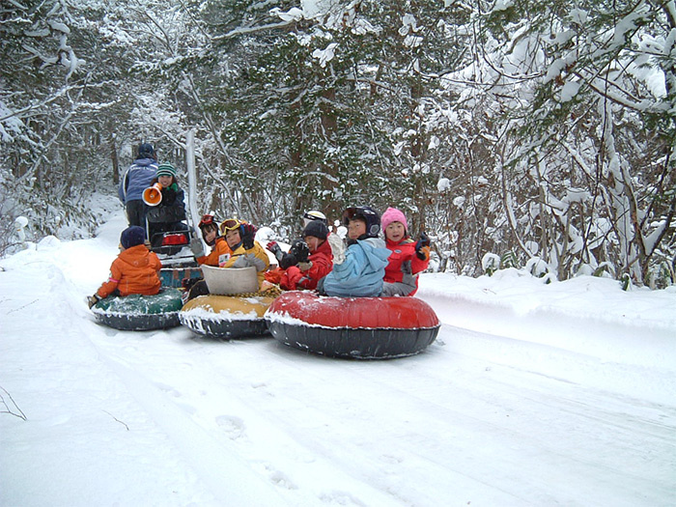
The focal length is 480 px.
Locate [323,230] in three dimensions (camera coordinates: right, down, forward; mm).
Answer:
(-163, -253, 5246)

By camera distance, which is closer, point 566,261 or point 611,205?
point 611,205

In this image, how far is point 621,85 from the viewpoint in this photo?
5605 millimetres

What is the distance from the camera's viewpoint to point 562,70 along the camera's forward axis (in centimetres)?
425

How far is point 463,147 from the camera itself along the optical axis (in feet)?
32.9

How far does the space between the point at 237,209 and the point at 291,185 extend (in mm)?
7120

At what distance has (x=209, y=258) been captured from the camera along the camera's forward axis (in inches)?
256

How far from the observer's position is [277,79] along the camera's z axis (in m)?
11.0

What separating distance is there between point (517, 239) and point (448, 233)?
2279 millimetres

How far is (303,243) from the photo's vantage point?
5727 mm

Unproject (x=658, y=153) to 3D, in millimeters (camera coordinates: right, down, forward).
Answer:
(4527, -1420, 6801)

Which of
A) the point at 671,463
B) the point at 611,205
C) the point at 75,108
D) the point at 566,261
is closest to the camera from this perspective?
the point at 671,463

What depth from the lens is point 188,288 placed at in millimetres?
6266

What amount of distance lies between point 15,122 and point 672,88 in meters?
15.4

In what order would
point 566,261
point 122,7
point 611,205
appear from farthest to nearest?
point 122,7, point 566,261, point 611,205

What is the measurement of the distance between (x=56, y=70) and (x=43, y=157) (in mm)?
4477

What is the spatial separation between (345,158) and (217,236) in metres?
4.32

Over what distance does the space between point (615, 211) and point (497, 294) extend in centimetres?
187

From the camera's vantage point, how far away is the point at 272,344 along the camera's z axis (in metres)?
4.77

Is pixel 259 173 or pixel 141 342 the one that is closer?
pixel 141 342

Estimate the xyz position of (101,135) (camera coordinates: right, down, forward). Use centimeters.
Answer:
(-1339, -668, 2727)

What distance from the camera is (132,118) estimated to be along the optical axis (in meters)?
21.4

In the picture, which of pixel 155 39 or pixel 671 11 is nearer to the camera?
pixel 671 11
